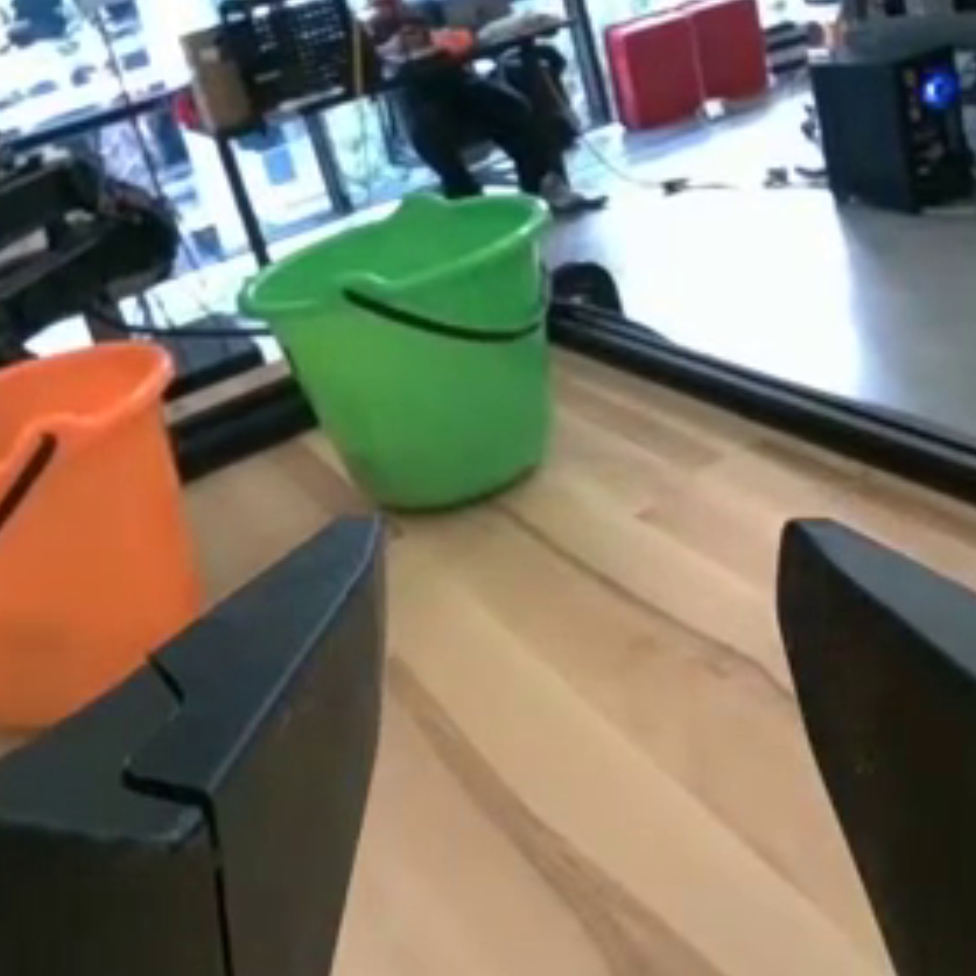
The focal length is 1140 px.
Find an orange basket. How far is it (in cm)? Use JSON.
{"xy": [29, 515], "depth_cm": 44.8}
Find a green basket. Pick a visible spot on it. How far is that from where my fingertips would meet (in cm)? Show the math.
Where the fingertips would meet: pixel (618, 586), depth ≈ 10.9 cm
Green basket: pixel (428, 344), depth ≈ 53.8 cm
Forward = object depth − fingertip depth = 53.8 − 10.9 = 42.9 cm
Right of the fingertips ≈ -4.8 cm
Down from the fingertips ≈ -4.1 cm
Straight-line distance = √(forward² + right² + down²) = √(42.9² + (-4.8)² + (-4.1)²) = 43.4 cm
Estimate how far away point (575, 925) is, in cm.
32.8
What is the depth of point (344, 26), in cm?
436.8
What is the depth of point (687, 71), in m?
5.237
